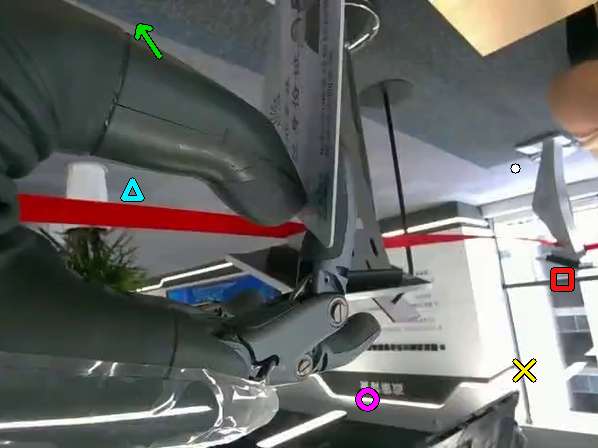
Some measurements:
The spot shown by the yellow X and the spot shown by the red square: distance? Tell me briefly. approx 1.25 meters
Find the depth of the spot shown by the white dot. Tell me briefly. Close to 3.79 meters.
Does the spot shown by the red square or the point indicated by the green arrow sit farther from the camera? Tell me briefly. That's the spot shown by the red square.
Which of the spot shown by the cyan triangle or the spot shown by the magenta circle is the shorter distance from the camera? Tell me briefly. The spot shown by the cyan triangle is in front.
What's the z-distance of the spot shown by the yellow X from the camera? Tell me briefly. Around 5.10 meters.
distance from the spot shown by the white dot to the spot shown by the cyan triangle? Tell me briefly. They're about 3.40 meters apart.
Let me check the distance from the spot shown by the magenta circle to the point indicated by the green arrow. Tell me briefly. I'd say 5.05 meters.
